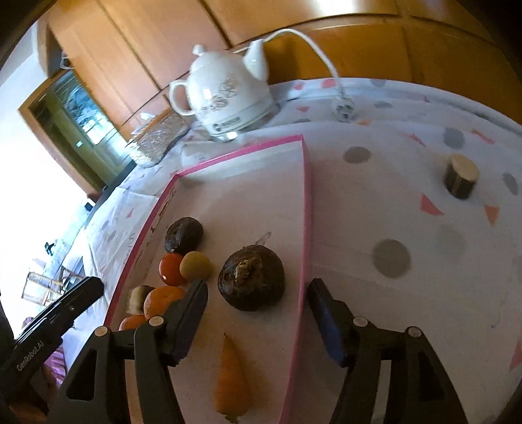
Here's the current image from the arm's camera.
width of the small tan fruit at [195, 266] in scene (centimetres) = 2.7
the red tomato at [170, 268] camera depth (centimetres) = 15.7
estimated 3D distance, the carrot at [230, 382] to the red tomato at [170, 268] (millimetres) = 103
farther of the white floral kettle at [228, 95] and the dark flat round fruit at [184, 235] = white floral kettle
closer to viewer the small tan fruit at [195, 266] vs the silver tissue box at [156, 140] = small tan fruit
